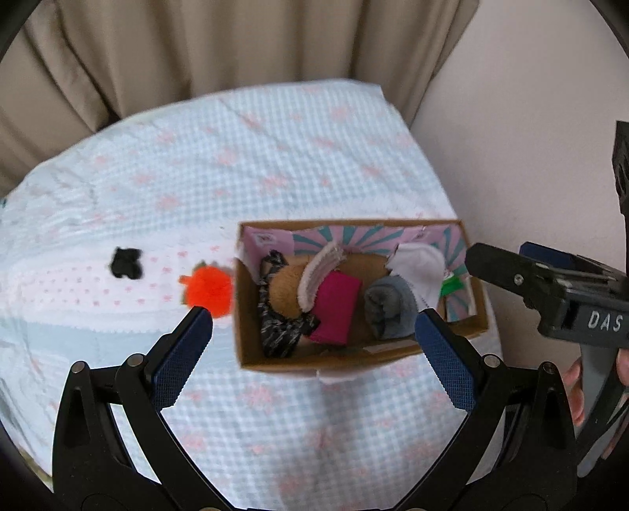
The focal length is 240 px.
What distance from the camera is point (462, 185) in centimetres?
58.3

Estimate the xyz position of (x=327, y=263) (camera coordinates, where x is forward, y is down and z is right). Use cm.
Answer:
(34.3, 2.9, 2.0)

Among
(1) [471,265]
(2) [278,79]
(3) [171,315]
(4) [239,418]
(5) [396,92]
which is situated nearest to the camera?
(1) [471,265]

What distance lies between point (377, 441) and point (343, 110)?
0.650m

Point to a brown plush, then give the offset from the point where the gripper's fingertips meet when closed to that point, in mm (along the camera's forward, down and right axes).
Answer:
[285, 289], offset (181, 25, -36)

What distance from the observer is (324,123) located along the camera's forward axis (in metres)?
0.488

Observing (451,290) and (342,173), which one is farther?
(342,173)

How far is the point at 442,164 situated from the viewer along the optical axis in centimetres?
65.4

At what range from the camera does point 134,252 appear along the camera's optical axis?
0.355 m

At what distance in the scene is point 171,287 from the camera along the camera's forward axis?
1.141 ft

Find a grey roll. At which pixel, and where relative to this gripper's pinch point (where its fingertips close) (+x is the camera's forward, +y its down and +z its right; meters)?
[387,311], offset (0.174, 0.055, 0.100)

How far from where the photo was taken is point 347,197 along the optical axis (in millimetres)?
437

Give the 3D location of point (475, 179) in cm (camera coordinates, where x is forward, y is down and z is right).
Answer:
(52.5, -17.1, 43.3)

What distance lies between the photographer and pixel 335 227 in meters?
0.312

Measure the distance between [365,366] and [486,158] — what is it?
566 mm

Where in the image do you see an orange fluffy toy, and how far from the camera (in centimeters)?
(206, 291), 31.7 centimeters

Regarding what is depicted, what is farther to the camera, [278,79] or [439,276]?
[278,79]

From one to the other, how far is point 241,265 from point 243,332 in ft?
0.265

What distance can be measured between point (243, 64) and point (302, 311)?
64.8 centimetres

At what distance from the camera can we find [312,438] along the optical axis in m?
0.269

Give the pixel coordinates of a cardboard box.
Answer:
[478, 283]

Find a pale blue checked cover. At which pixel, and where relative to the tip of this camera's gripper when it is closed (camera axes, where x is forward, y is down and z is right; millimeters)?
(236,157), offset (318, -207, -153)

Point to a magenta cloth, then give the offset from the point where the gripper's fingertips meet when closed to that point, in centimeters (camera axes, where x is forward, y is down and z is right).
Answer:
(336,309), offset (18.6, 5.3, 3.2)
